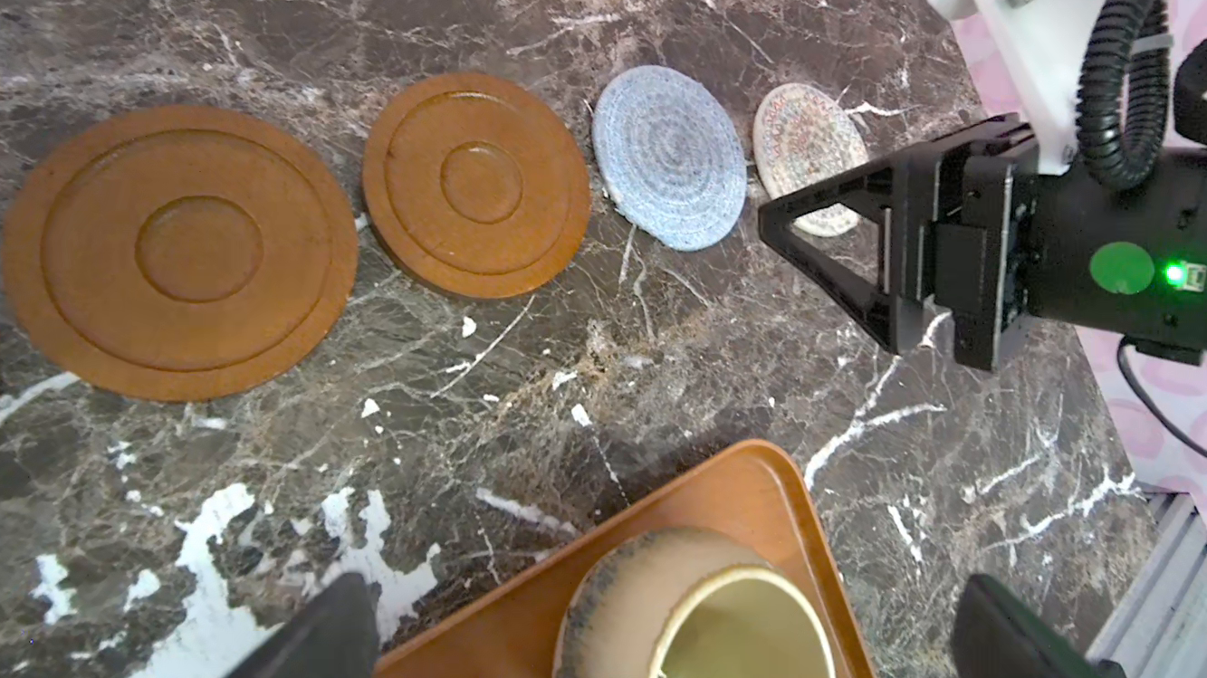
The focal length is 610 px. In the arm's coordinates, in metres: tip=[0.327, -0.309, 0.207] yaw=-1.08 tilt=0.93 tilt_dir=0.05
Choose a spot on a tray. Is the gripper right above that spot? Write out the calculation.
Tray: at (739, 493)
Where the gripper would land: (420, 539)
Error right in the image ≈ 0.161 m
Error up in the image ≈ 0.016 m
Image right, in the arm's axes = (cos(yaw), sin(yaw)) = (cos(-1.08), sin(-1.08)) = (0.471, -0.882)
Image up, in the arm's axes = (-sin(yaw), cos(yaw)) = (0.882, 0.471)
Move = error right × image right + error up × image up = 0.161 × (0.471, -0.882) + 0.016 × (0.882, 0.471) = (0.090, -0.134) m
Goal = tip + move = (0.327, -0.309) + (0.090, -0.134) = (0.417, -0.443) m
Length of the move = √(0.090² + (-0.134)²) = 0.161 m
Lined up (within 0.02 m)? 0.161 ≥ 0.02, so no
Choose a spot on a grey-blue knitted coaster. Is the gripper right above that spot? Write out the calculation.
Grey-blue knitted coaster: at (673, 165)
Where the gripper would land: (420, 539)
Error right in the image ≈ 0.118 m
Error up in the image ≈ 0.187 m
Image right, in the arm's axes = (cos(yaw), sin(yaw)) = (cos(-1.08), sin(-1.08)) = (0.471, -0.882)
Image up, in the arm's axes = (-sin(yaw), cos(yaw)) = (0.882, 0.471)
Move = error right × image right + error up × image up = 0.118 × (0.471, -0.882) + 0.187 × (0.882, 0.471) = (0.221, -0.016) m
Goal = tip + move = (0.327, -0.309) + (0.221, -0.016) = (0.548, -0.325) m
Length of the move = √(0.221² + (-0.016)²) = 0.222 m
Lined up (within 0.02 m)? 0.222 ≥ 0.02, so no
